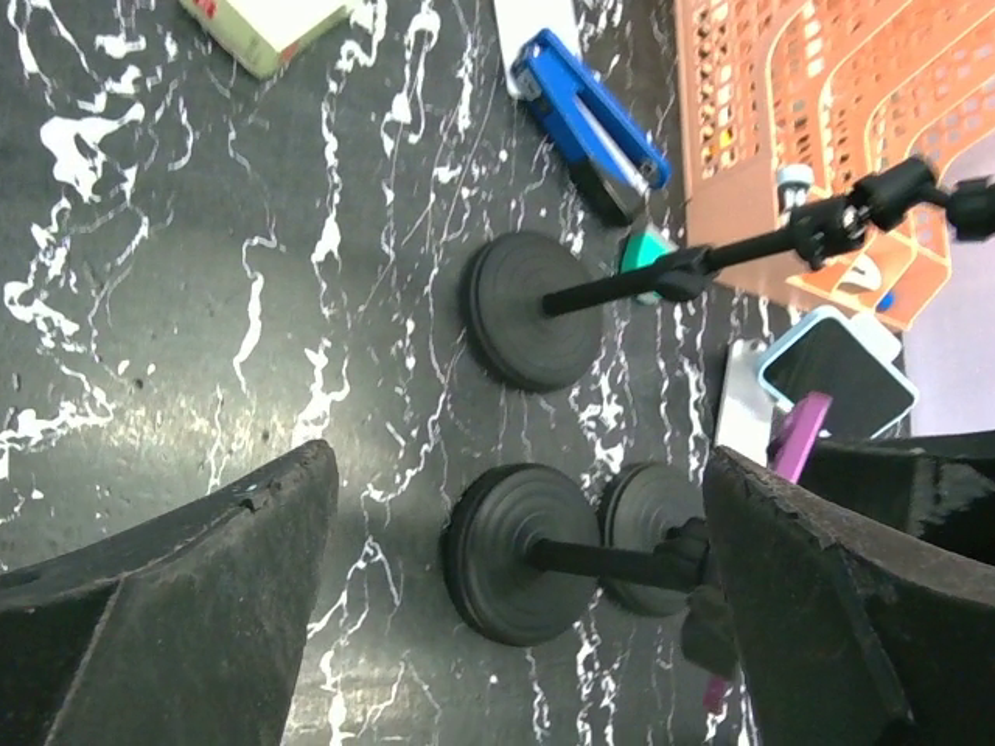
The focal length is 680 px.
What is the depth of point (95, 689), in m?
0.068
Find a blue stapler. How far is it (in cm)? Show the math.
Pixel: (616, 162)
Edges: (520, 55), (644, 200)
Apparent size = sqrt((644 - 520)^2 + (200 - 55)^2) = 191 px
Actual size: about 14.0 cm
Depth = focal length * actual size / apparent size = 680 * 14.0 / 191 = 49.8 cm
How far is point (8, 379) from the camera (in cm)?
28.5
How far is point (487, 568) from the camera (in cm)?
39.4
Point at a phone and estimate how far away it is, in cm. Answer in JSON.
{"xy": [818, 361], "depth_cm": 50.7}
